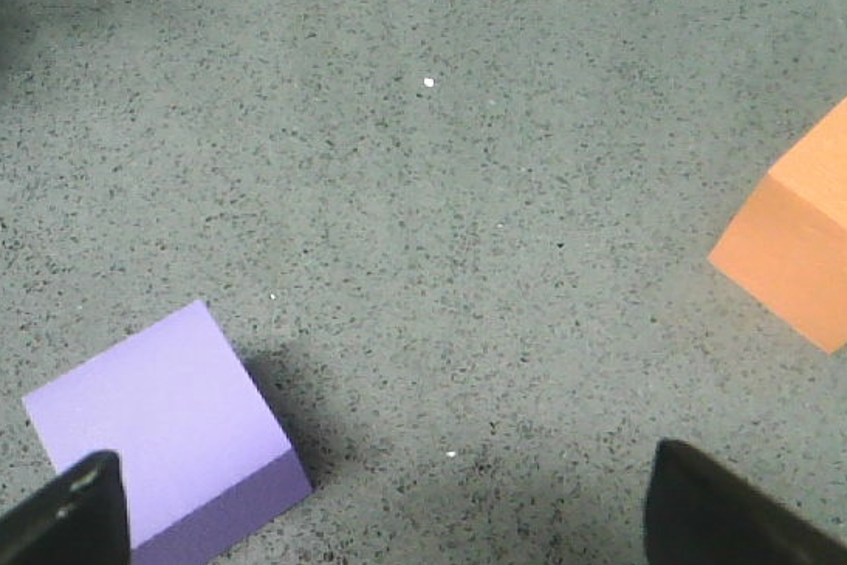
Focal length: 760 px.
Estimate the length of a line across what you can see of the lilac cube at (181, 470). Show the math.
True size ≈ 7.8 cm
Edges: (108, 351), (228, 546)
Apparent size = sqrt((228 - 108)^2 + (546 - 351)^2) = 229 px
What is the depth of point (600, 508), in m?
0.274
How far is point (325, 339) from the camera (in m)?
0.304
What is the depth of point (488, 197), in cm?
33.4
